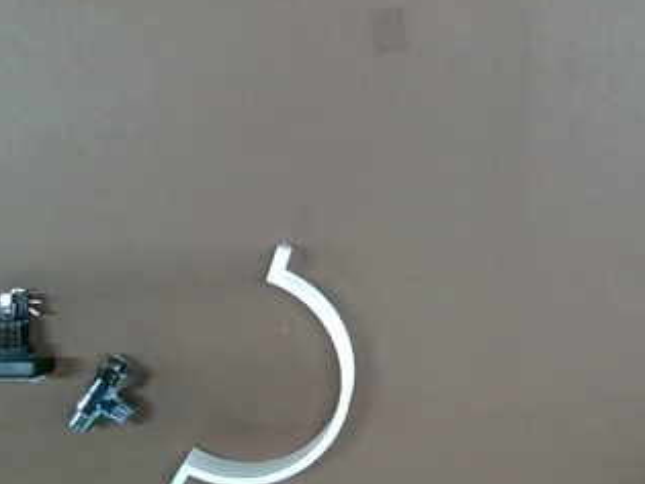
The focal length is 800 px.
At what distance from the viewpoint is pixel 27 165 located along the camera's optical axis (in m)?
0.587

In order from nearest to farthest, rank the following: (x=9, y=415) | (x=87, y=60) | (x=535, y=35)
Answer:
(x=535, y=35) → (x=87, y=60) → (x=9, y=415)

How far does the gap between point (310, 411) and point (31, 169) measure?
265 millimetres

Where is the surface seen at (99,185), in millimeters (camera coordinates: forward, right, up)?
(583, -158, 41)

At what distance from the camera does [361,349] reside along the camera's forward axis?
57.7cm

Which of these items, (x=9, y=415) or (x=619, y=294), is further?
(x=9, y=415)

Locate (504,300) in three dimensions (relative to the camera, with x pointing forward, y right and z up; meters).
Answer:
(0.561, 0.131, -0.042)

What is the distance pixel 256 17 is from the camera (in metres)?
0.554

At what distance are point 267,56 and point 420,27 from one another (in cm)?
10.9

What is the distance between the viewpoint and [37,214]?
0.591 metres

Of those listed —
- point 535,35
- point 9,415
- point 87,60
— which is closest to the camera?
point 535,35

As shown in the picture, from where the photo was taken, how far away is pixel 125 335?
0.595 metres

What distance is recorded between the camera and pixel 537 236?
0.552 m

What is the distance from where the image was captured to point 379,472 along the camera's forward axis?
58.7cm

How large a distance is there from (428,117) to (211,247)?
180 millimetres

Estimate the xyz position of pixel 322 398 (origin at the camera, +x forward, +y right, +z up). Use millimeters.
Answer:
(585, 1, -114)

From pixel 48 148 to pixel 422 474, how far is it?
359 mm

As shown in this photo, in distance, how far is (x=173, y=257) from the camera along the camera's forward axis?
58.4 centimetres

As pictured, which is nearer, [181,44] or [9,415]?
[181,44]

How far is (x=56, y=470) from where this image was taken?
2.017 feet

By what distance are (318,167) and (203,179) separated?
3.24 inches

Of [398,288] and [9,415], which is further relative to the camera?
[9,415]

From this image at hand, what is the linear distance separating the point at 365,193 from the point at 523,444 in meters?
0.216
